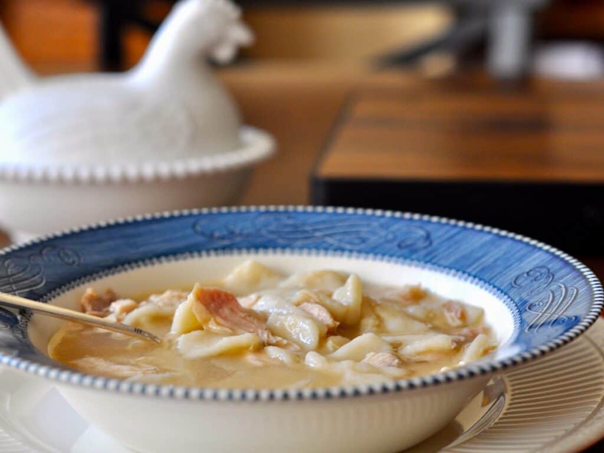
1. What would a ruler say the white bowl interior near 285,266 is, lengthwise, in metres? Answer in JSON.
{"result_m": 0.177}
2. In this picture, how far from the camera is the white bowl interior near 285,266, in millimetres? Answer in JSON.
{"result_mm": 514}
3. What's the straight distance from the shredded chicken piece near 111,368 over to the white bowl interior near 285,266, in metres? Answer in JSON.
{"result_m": 0.110}
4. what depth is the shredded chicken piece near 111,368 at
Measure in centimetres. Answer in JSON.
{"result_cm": 42.3}
